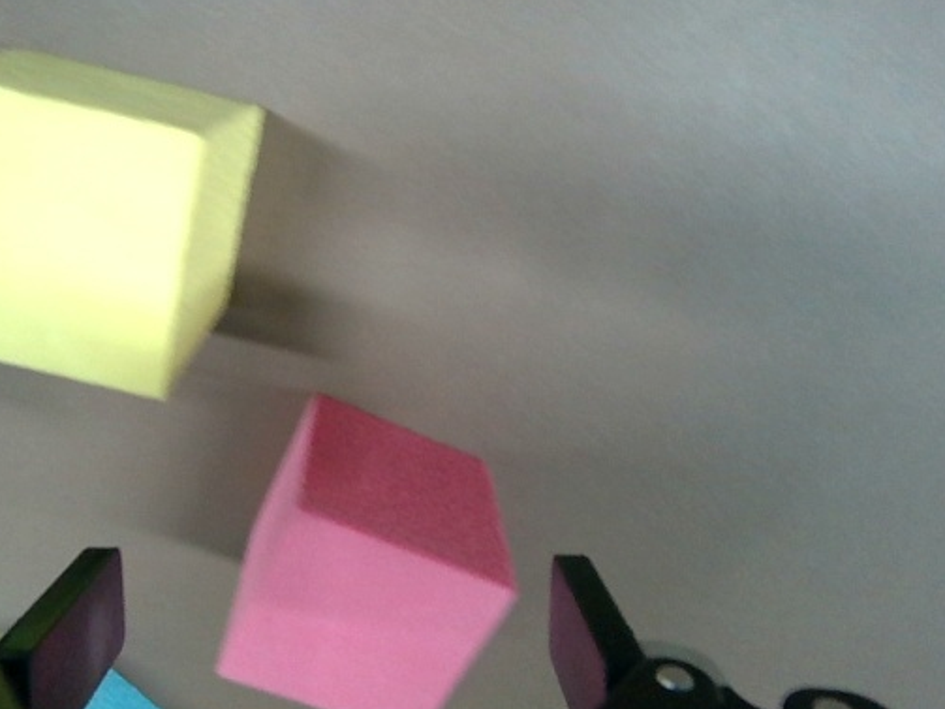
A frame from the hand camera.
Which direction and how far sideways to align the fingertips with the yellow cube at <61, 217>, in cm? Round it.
Roughly 5 centimeters left.

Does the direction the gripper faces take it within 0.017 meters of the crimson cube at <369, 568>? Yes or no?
yes

